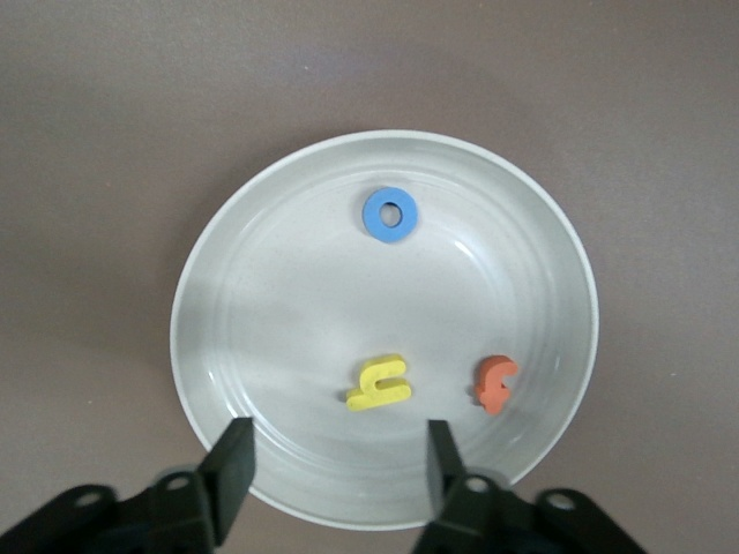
Estimate depth: the point at (492,323). Tell me briefly.
Maybe 9.1 inches.
Let me know the depth of the point at (377,369). Tell me briefly.
It's roughly 9.0 inches from the lens.
Let me know the depth of the point at (174,257). Tell me briefly.
About 8.5 inches.
Estimate how far from the lens the point at (559,158) is. Tell me briefly.
It's roughly 8.6 inches from the lens.
Looking at this photo, what's the depth of the point at (155,211)? Tell me briefly.
The camera is 8.2 inches from the point at (155,211).
What's the distance from my viewpoint to the point at (716,30)? Tell me briefly.
Its depth is about 8.3 inches.
In the actual world, the point at (716,30) is how far from the point at (174,257)? Tell me briefly.
Close to 11.0 inches.
What is the direct line distance between the point at (559,158) and the point at (492,323)? Tell me briefly.
Approximately 3.5 inches.
